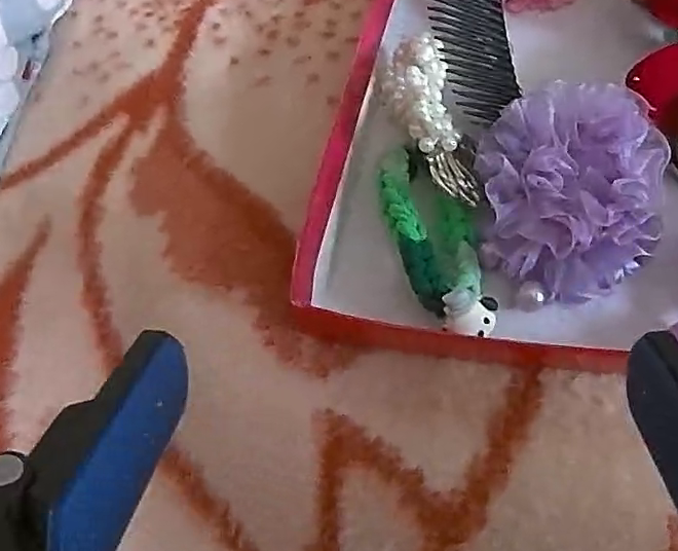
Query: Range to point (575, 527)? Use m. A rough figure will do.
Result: ~0.16 m
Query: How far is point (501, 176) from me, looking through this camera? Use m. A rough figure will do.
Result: ~0.21 m
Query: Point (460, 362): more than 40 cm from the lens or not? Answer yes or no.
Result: no
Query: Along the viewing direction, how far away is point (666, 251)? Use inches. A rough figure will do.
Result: ~8 in
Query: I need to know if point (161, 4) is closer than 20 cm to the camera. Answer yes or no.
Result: no
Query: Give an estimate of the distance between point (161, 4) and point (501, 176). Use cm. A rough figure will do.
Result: ~24 cm
